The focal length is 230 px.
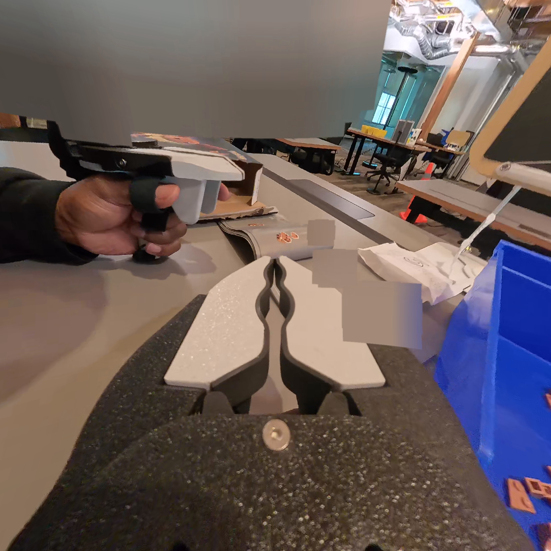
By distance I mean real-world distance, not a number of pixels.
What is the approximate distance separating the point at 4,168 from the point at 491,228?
6.290ft

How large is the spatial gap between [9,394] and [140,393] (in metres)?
0.173

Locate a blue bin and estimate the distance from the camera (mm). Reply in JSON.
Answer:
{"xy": [521, 328], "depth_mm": 268}

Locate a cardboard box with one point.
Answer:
(238, 186)

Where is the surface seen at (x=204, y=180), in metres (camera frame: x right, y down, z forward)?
(-0.060, -0.081, 0.198)

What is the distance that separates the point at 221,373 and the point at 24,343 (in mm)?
212

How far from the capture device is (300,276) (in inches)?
4.22

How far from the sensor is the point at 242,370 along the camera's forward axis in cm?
6.7

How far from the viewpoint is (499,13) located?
3.854 meters

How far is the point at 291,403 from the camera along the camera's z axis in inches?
7.06

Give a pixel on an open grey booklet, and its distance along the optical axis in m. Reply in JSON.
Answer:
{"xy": [283, 241], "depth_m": 0.304}

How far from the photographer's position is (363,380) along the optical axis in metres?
0.065

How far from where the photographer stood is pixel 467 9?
3.620m

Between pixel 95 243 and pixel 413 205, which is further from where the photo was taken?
pixel 413 205

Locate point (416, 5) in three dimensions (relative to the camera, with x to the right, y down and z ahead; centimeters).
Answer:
(283.5, -541.9, 464.6)

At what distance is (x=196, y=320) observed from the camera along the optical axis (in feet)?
0.271

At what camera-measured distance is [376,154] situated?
4.349 m

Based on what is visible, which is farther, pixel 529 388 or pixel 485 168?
pixel 485 168

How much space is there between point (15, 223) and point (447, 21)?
305.18 inches
